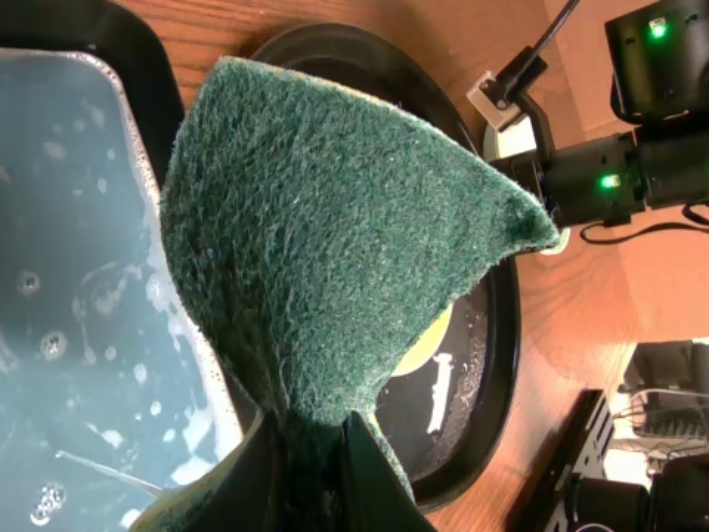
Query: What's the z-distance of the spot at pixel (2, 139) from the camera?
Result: 18.6 cm.
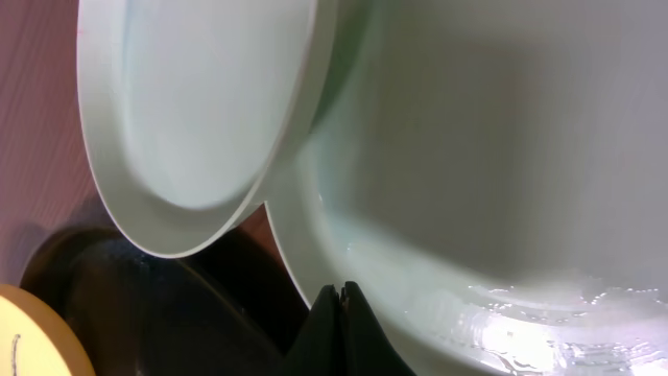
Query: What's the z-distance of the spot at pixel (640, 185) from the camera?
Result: 9.0 cm.
